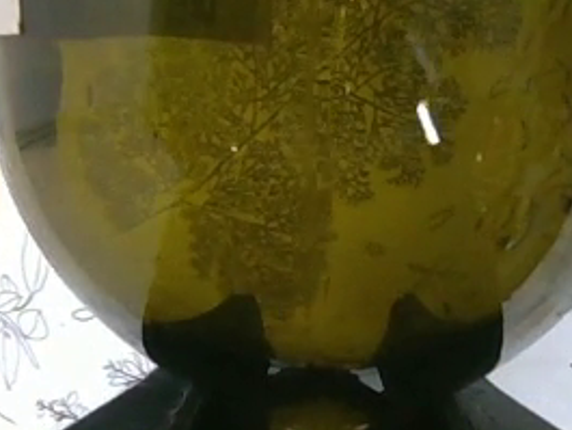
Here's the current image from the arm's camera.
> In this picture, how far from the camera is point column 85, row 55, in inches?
3.1
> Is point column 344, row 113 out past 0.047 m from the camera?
yes
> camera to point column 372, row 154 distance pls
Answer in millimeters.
76
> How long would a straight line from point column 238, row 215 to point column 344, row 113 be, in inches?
0.6
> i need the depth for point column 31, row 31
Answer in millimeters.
81
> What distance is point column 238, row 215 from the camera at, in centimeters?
8.0
